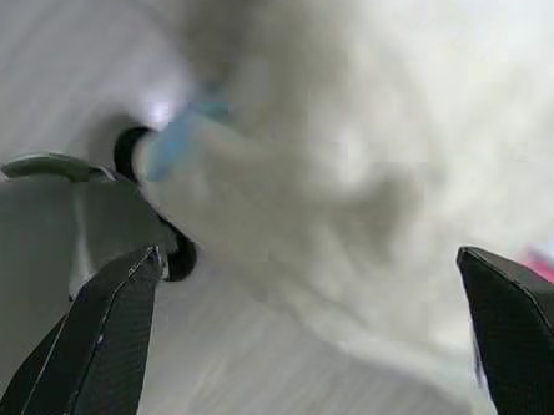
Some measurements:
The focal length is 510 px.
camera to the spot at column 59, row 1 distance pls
576 mm.

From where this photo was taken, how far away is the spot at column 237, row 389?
724 mm.

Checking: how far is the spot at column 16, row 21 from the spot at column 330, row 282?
542 mm.

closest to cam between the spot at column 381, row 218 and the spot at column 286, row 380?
The spot at column 381, row 218.

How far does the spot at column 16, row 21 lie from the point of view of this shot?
575 mm.

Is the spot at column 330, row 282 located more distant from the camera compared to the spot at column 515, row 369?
Yes.

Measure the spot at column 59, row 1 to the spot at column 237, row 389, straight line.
545 mm.

